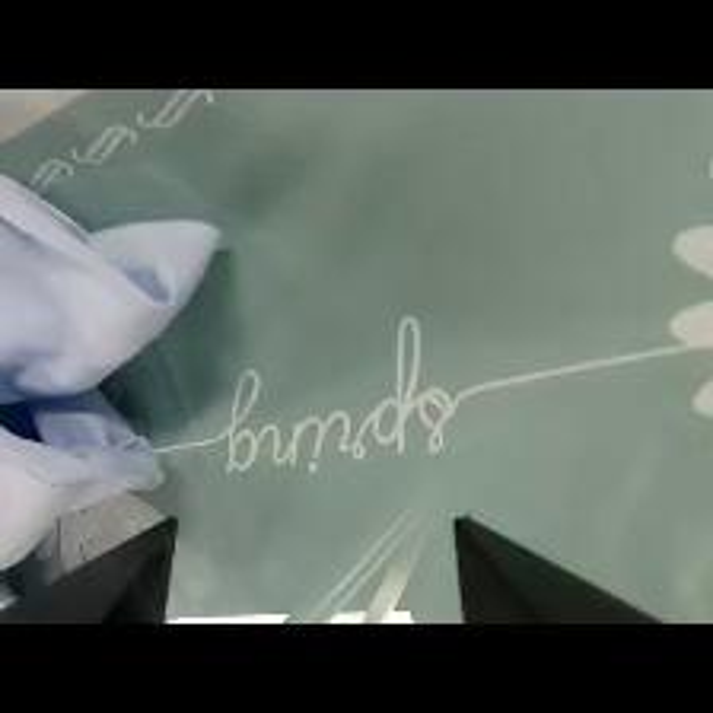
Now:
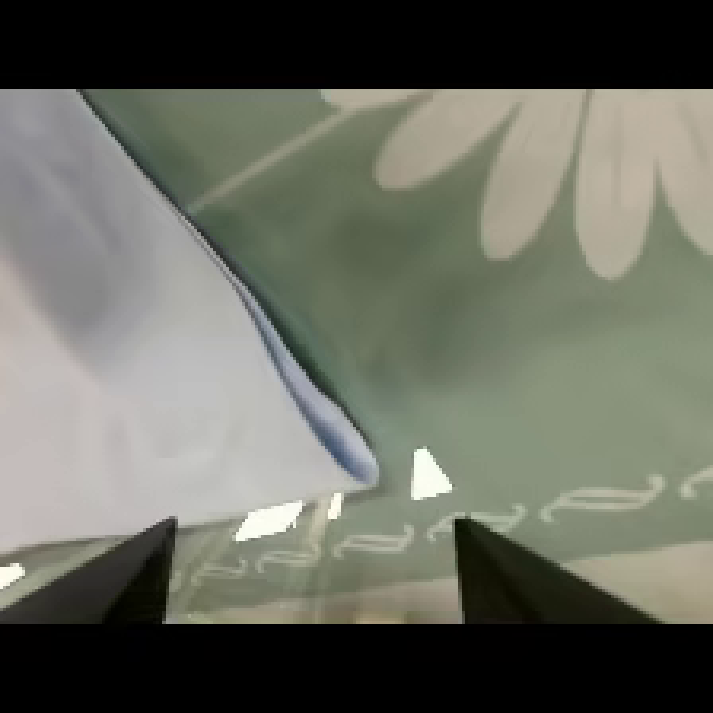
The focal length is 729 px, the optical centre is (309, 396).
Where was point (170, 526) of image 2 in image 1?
on the gripper
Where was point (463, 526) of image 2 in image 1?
on the gripper
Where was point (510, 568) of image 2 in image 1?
on the gripper
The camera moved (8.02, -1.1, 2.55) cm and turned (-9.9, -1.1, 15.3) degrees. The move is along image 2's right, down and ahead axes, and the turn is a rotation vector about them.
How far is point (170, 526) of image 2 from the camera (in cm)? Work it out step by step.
In image 1: it moves with the camera, so can't triangulate
Estimated depth ≈ 19.0 cm
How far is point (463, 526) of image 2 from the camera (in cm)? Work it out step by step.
In image 1: it moves with the camera, so can't triangulate
Estimated depth ≈ 19.0 cm
